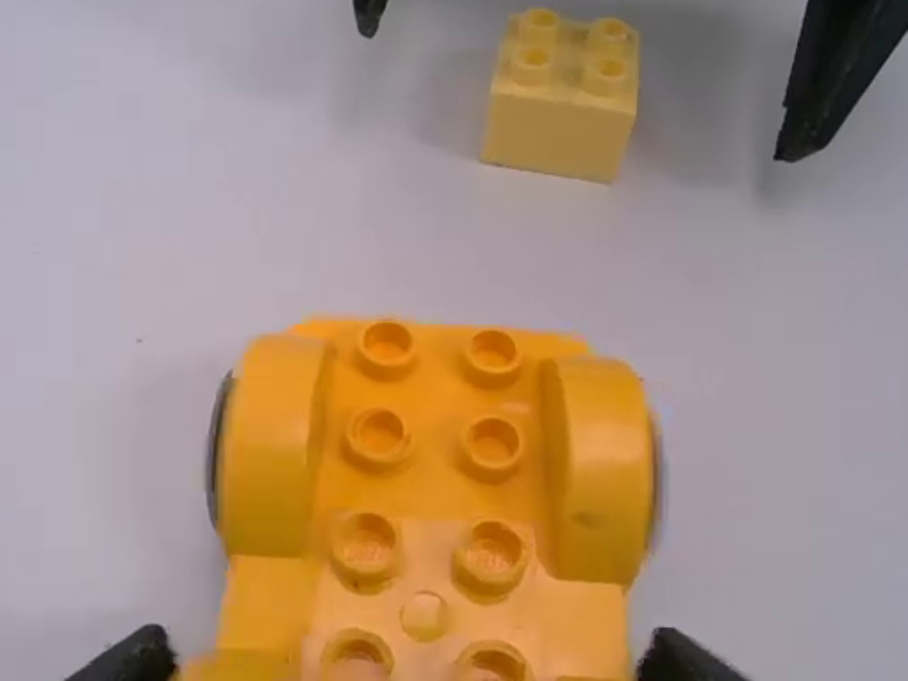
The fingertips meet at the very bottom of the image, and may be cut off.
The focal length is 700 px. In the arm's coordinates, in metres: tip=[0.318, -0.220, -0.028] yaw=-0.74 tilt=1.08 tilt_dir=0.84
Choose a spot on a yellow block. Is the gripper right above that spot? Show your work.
Yellow block: pixel (562, 86)
Spot straight below the gripper: (406, 665)
Offset right in the picture ≈ 0.036 m
Offset up in the picture ≈ 0.121 m
Picture right, in the arm's axes = (cos(yaw), sin(yaw)) = (cos(-0.74), sin(-0.74)) = (0.738, -0.674)
Picture up, in the arm's axes = (-sin(yaw), cos(yaw)) = (0.674, 0.738)
Move = offset right × picture right + offset up × picture up = 0.036 × (0.738, -0.674) + 0.121 × (0.674, 0.738) = (0.108, 0.065) m
New position = tip + move = (0.318, -0.220) + (0.108, 0.065) = (0.426, -0.155) m
Length of the move = √(0.108² + 0.065²) = 0.126 m
Lined up (within 0.02 m)? 0.126 ≥ 0.02, so no
